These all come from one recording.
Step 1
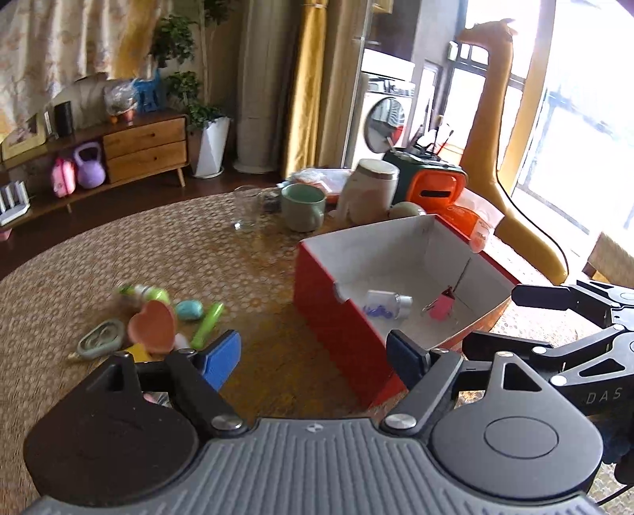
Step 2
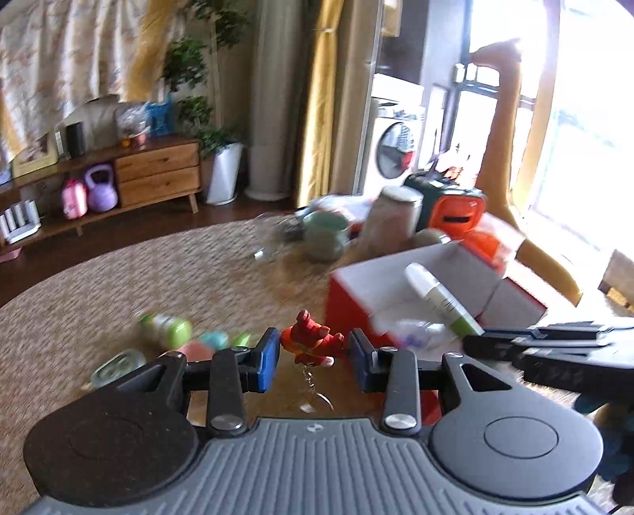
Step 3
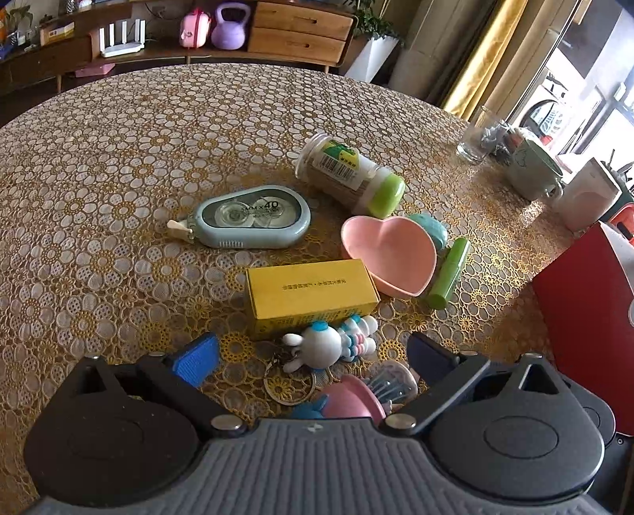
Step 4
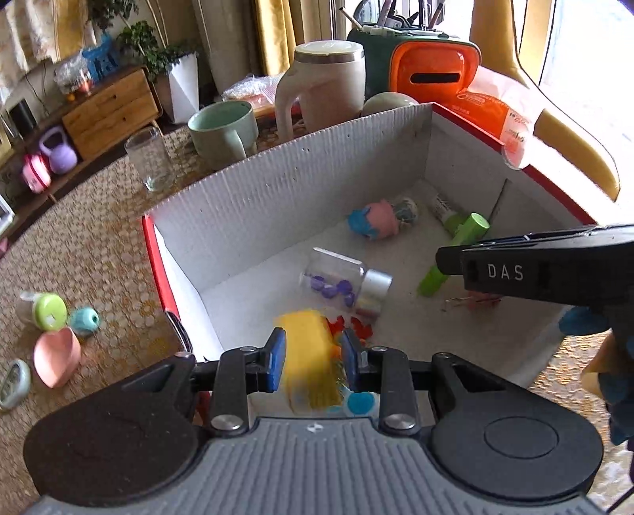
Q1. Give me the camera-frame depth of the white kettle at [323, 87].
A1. It's roughly 31.2 cm from the lens.

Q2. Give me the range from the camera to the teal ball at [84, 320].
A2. Around 23.2 cm.

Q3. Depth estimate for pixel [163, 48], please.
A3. Depth: 114.4 cm.

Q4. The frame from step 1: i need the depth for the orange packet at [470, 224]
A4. Looks like 59.1 cm.

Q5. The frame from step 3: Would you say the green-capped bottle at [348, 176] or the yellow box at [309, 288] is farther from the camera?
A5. The green-capped bottle is the more distant one.

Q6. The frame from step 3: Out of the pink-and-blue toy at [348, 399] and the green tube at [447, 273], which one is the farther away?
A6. The green tube, by depth.

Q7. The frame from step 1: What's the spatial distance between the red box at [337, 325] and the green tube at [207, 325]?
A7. They're about 17.3 cm apart.

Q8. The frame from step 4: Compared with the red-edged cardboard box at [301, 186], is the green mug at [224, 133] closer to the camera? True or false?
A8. False.

